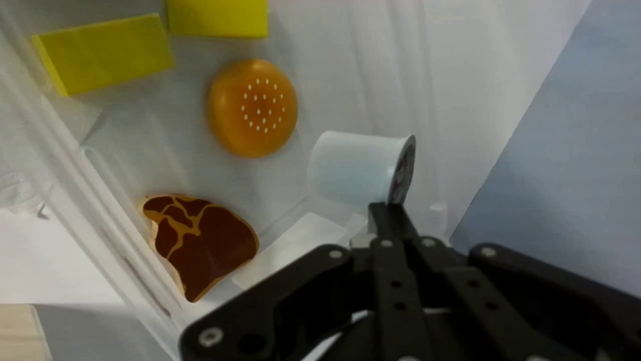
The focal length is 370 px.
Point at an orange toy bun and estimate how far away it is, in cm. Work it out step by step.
Pixel: (253, 107)
Edges: (251, 58), (251, 157)
Size in the image = 157 - 58 = 99 px
Actual size ≈ 6.9 cm
Distance = focal length · actual size / size in the image = 370 · 6.9 / 99 = 25.8 cm
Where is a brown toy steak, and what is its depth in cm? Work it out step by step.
Pixel: (200, 240)
Edges: (162, 256), (231, 212)
Size in the image = √((231 - 162)² + (256 - 212)²) = 82 px
Actual size ≈ 5.2 cm
Distance = focal length · actual size / size in the image = 370 · 5.2 / 82 = 23.5 cm
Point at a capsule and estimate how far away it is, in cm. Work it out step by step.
Pixel: (350, 168)
Edges: (307, 170), (412, 176)
Size in the image = √((412 - 307)² + (176 - 170)²) = 105 px
Actual size ≈ 5.4 cm
Distance = focal length · actual size / size in the image = 370 · 5.4 / 105 = 19.0 cm
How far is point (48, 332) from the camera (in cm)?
21.1
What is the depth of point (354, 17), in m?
0.325
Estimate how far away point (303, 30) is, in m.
0.290
